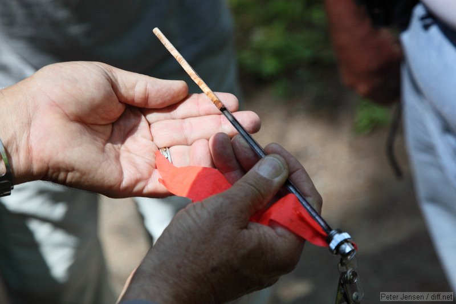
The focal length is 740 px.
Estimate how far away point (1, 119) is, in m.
0.598
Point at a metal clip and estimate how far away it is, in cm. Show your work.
Position in the image: (349, 283)
Edges: (347, 259), (349, 303)
Size in pixels = √((349 − 347)² + (303 − 259)²) = 44 px
Actual size ≈ 3.1 cm
Depth = focal length × actual size ÷ size in pixels = 740 × 3.1 ÷ 44 = 52.1 cm
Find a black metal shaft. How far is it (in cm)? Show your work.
Position in the image: (288, 182)
Edges: (222, 108), (329, 232)
Size in pixels = √((329 − 222)² + (232 − 108)²) = 164 px
Actual size ≈ 12.6 cm
Depth = focal length × actual size ÷ size in pixels = 740 × 12.6 ÷ 164 = 56.9 cm
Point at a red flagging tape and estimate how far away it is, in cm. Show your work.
Position in the image: (218, 183)
Edges: (157, 166), (326, 233)
Size in pixels = √((326 − 157)² + (233 − 166)²) = 182 px
Actual size ≈ 14.0 cm
Depth = focal length × actual size ÷ size in pixels = 740 × 14.0 ÷ 182 = 56.9 cm
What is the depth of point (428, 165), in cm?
72.8
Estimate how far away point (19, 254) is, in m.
0.722
